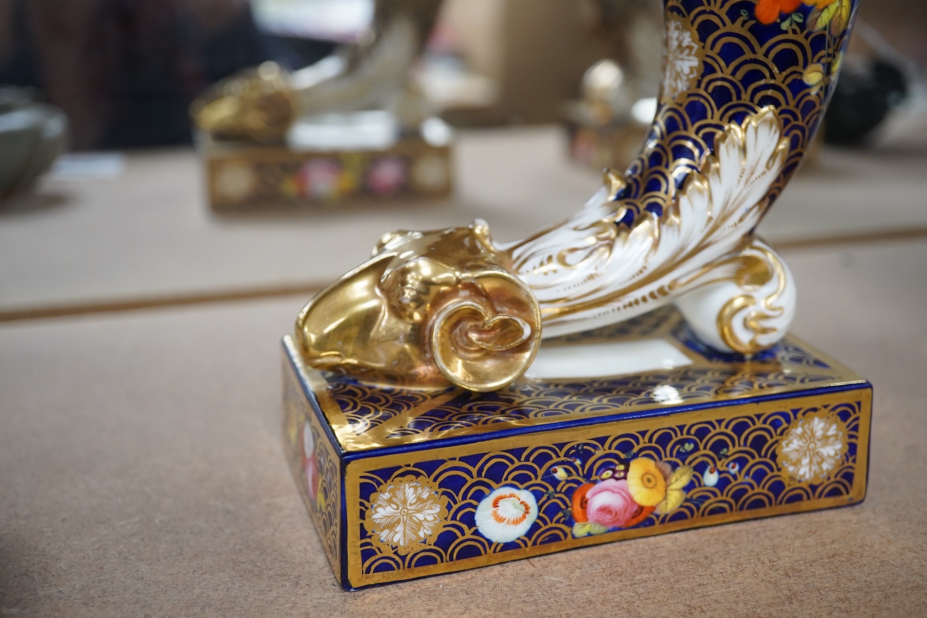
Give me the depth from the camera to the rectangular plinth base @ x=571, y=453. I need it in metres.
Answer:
roughly 0.305 m
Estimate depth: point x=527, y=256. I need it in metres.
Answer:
roughly 0.327 m
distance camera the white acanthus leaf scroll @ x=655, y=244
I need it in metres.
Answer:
roughly 0.326 m
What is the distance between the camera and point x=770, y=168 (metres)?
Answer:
roughly 0.327 m
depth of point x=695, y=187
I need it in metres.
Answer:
roughly 0.325 m
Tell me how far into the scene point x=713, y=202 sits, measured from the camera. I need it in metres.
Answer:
roughly 0.327 m
